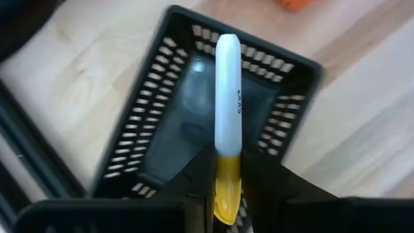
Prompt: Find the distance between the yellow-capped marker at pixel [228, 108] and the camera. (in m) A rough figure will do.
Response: 0.10 m

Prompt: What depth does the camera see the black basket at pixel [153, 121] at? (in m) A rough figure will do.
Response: 0.19 m

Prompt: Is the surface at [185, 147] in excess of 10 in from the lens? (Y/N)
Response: N

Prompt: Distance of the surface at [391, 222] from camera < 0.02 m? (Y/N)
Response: N

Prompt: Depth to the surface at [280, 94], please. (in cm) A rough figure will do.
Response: 19 cm

